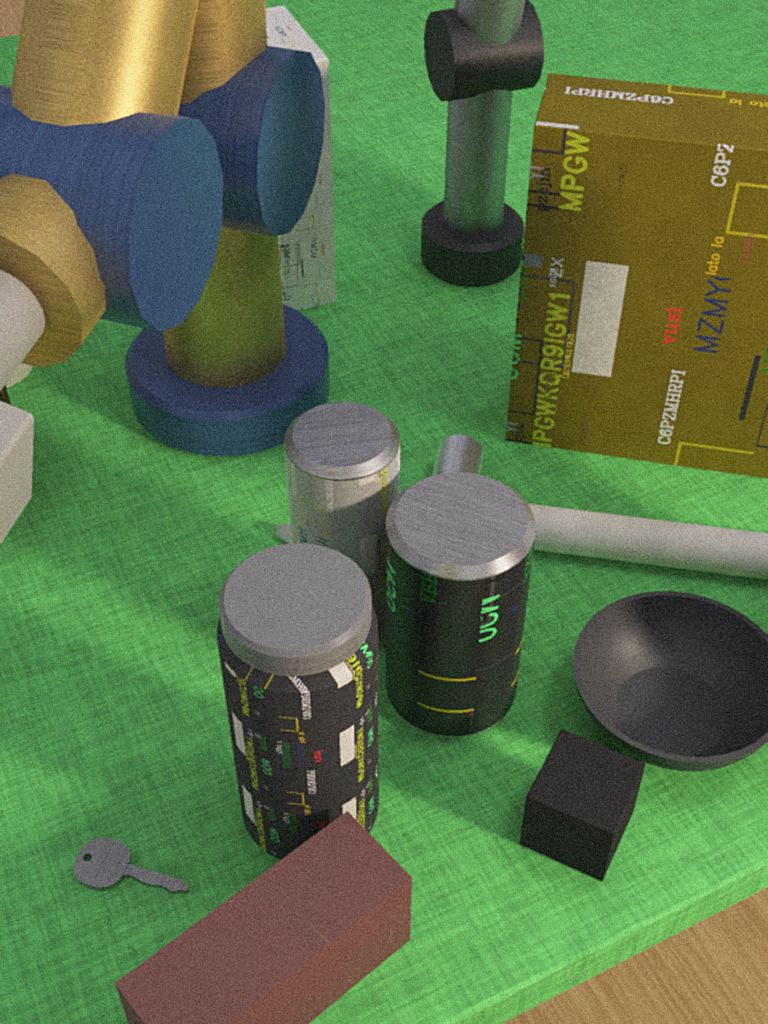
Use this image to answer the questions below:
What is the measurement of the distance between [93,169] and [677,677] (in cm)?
37.0

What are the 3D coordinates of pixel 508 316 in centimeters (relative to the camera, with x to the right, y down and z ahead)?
(8.5, -13.4, 86.3)

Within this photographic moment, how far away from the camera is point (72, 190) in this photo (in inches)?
20.88

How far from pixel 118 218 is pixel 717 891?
0.392 metres

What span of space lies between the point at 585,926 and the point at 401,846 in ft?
0.290

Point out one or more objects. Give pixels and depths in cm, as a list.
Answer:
- bowl [675, 680]: 63.6 cm
- block [581, 804]: 54.2 cm

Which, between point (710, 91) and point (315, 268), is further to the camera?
point (315, 268)

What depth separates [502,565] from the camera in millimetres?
534

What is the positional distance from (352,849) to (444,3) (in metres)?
0.960

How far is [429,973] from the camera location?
53.0 centimetres

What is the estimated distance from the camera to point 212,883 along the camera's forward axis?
560 millimetres

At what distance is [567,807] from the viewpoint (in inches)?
21.32

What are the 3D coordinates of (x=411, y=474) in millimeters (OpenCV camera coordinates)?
(16, -22, 750)

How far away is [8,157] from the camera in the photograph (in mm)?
537

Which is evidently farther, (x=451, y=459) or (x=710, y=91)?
(x=451, y=459)

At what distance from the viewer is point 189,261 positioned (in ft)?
1.930

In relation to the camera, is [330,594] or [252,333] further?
[252,333]

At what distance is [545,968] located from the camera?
0.532 meters
